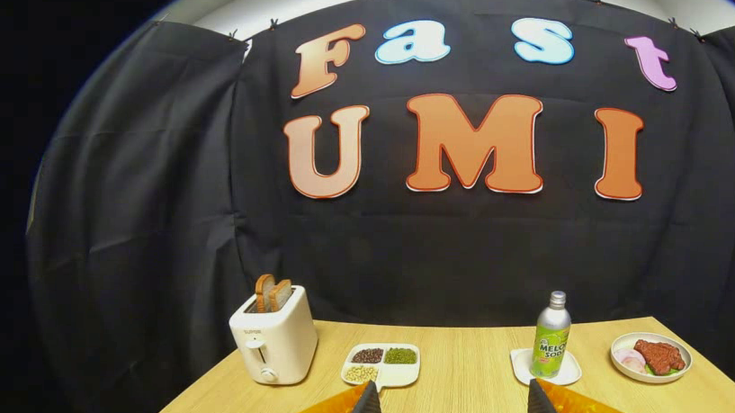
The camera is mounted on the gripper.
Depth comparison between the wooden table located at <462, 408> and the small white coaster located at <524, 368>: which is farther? the small white coaster
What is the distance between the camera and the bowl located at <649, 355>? 11.6 in
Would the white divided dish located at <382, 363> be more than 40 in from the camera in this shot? no
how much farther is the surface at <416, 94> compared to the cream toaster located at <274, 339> 12.6 in
